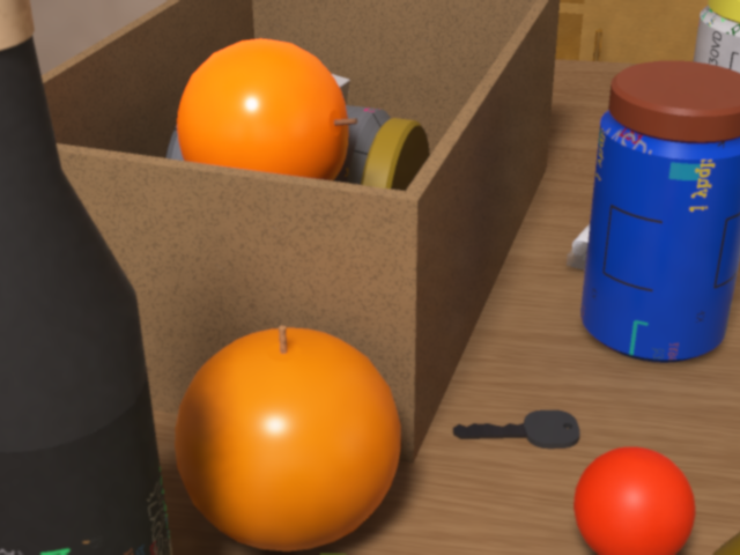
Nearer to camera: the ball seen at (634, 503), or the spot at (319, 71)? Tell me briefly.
Going with the ball seen at (634, 503).
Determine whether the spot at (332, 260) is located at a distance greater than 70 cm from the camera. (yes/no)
No
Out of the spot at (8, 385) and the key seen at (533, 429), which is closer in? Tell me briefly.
The spot at (8, 385), I think.
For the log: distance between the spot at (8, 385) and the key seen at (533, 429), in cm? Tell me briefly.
Looks like 25.4 cm.
